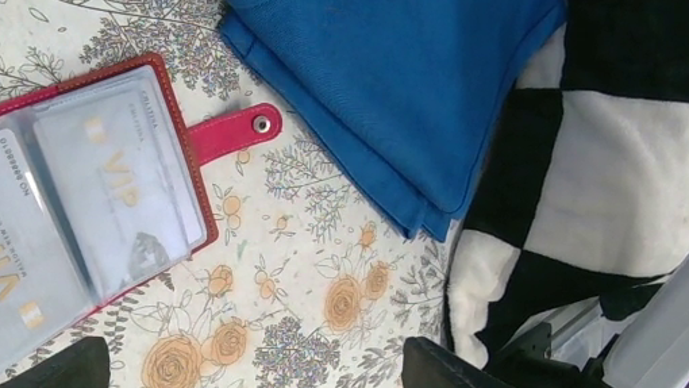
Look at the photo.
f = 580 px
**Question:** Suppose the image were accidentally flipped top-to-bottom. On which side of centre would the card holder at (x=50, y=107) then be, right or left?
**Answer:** Left.

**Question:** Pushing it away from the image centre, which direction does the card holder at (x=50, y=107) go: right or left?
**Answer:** Left.

